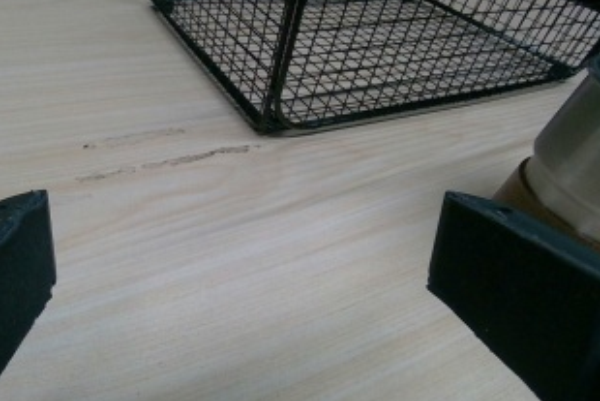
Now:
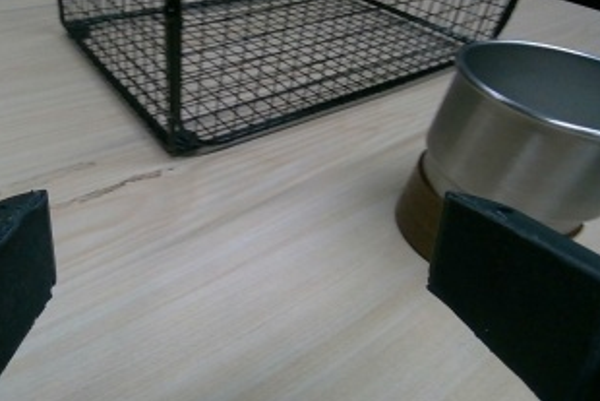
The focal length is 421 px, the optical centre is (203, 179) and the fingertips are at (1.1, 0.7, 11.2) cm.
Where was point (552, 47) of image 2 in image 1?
out of view
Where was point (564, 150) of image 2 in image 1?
out of view
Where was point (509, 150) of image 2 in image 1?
out of view
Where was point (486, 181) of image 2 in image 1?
out of view
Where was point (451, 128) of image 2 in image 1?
[573, 135]
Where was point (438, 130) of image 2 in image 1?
[553, 137]
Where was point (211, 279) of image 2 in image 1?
[301, 255]
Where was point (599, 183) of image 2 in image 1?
out of view
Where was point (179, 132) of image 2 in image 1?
[273, 111]
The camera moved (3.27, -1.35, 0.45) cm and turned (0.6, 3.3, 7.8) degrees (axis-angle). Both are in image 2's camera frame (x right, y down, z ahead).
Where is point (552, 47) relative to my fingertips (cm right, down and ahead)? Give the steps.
In image 1: out of view, so can't triangulate
Estimated depth: about 18.2 cm
Right of the camera: about 15.3 cm
Down from the camera: about -5.8 cm
Offset = (right, down, depth) - fingertips = (15.3, -5.8, 18.2) - (1.1, 0.7, 11.2) = (14.2, -6.5, 7.0) cm
If I closed now, would that point be between the fingertips? no
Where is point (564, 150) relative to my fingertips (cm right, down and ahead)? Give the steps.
In image 1: out of view, so can't triangulate
Estimated depth: about 13.4 cm
Right of the camera = (x - centre x) * depth / focal length = (564 - 203) * 13.4 / 421 = 11.5 cm
Down from the camera = (y - centre y) * depth / focal length = (150 - 179) * 13.4 / 421 = -0.9 cm
Offset = (right, down, depth) - fingertips = (11.5, -0.9, 13.4) - (1.1, 0.7, 11.2) = (10.4, -1.6, 2.2) cm
If I closed now, would that point be between the fingertips? no
